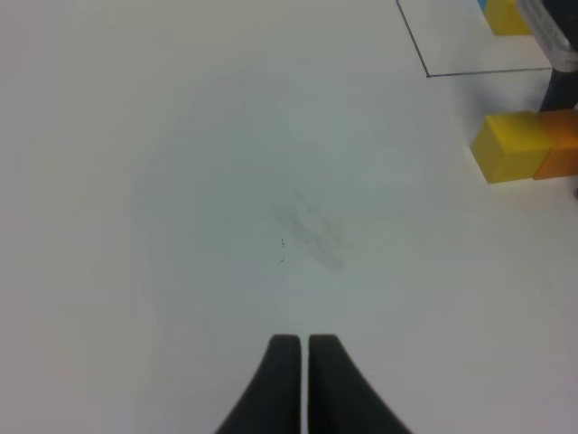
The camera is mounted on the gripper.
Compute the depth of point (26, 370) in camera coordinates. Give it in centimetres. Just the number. 30.6
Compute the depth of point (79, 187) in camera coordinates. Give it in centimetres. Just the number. 38.0
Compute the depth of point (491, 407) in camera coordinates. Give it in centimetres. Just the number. 30.7
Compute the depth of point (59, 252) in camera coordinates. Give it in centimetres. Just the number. 34.9
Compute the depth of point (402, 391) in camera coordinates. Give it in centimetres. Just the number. 30.9
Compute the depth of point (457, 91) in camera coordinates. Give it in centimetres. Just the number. 45.4
